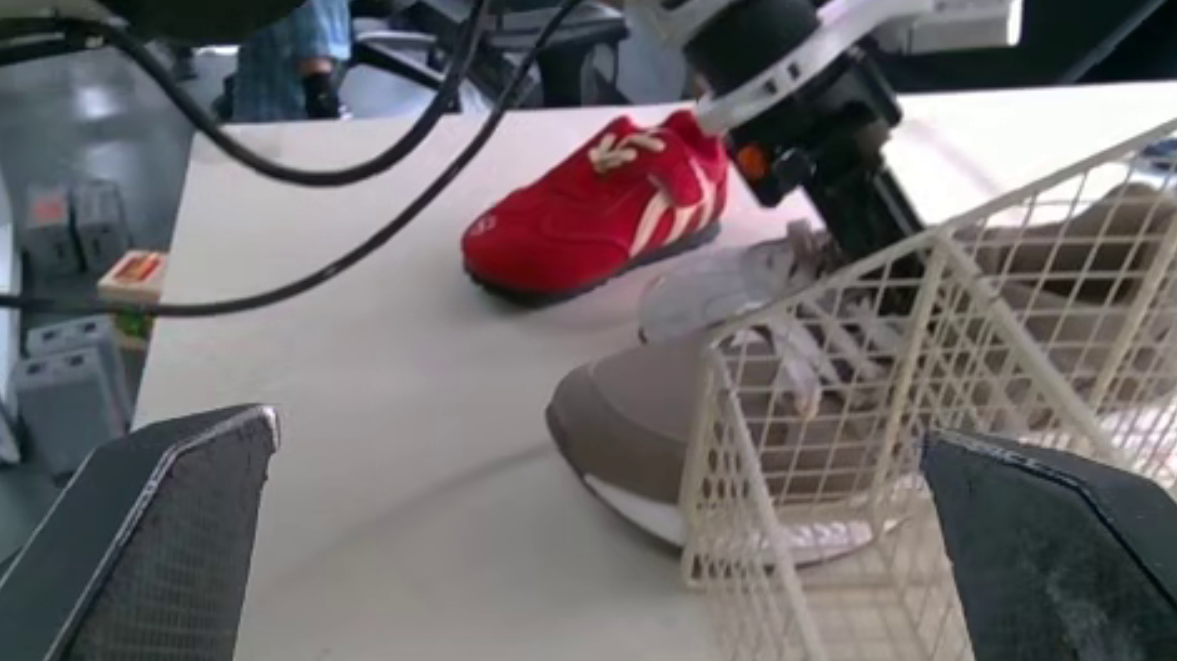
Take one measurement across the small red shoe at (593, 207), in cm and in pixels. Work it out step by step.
Real size ~ 6.8 cm
Endpoints: (573, 156), (620, 272)
Size in the image = sqrt((620 - 573)**2 + (272 - 156)**2) = 125 px
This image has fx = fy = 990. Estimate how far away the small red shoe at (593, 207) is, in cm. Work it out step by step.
Distance from the camera = focal length * real size / size in the image = 990 * 6.8 / 125 = 53.9 cm
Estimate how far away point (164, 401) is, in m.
0.44
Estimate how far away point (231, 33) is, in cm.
27.8
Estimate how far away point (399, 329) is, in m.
0.48
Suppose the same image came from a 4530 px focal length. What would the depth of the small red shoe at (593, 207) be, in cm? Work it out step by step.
Distance from the camera = focal length * real size / size in the image = 4530 * 6.8 / 125 = 246.4 cm
